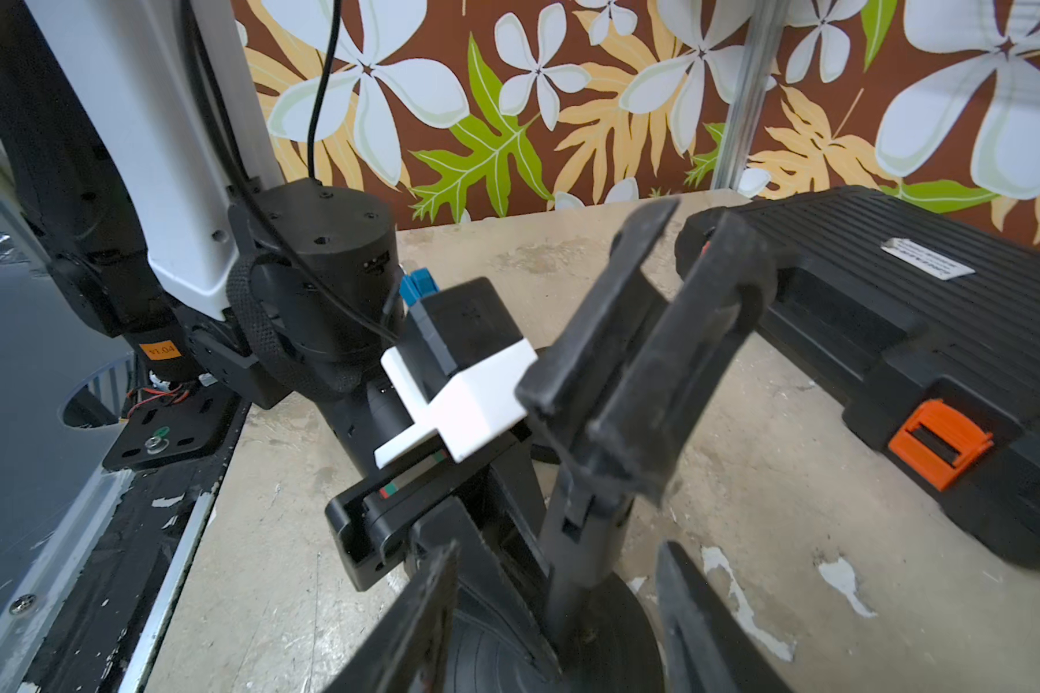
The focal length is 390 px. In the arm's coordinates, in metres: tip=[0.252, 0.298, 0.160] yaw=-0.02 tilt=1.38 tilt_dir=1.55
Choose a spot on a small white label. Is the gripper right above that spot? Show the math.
Small white label: pixel (928, 261)
Where the gripper would land: (550, 684)
Offset right in the picture ~ 0.339 m
Offset up in the picture ~ 0.281 m
Picture right, in the arm's axes = (cos(yaw), sin(yaw)) = (cos(-0.02), sin(-0.02)) = (1.000, -0.020)
Picture up, in the arm's axes = (-sin(yaw), cos(yaw)) = (0.020, 1.000)
Move = offset right * picture right + offset up * picture up = 0.339 * (1.000, -0.020) + 0.281 * (0.020, 1.000) = (0.345, 0.274) m
Goal = tip + move = (0.252, 0.298) + (0.345, 0.274) = (0.597, 0.572) m
Length of the move = sqrt(0.345**2 + 0.274**2) = 0.441 m
Lined up (within 0.02 m)? 0.441 >= 0.02, so no
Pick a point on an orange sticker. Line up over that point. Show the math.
Orange sticker: pixel (160, 350)
Where the gripper would land: (550, 684)
Offset right in the picture ~ -0.313 m
Offset up in the picture ~ 0.197 m
Picture right, in the arm's axes = (cos(yaw), sin(yaw)) = (cos(-0.02), sin(-0.02)) = (1.000, -0.020)
Picture up, in the arm's axes = (-sin(yaw), cos(yaw)) = (0.020, 1.000)
Move = offset right * picture right + offset up * picture up = -0.313 * (1.000, -0.020) + 0.197 * (0.020, 1.000) = (-0.309, 0.203) m
Goal = tip + move = (0.252, 0.298) + (-0.309, 0.203) = (-0.057, 0.501) m
Length of the move = sqrt((-0.309)**2 + 0.203**2) = 0.370 m
Lined up to begin with (within 0.02 m)? 0.370 >= 0.02, so no
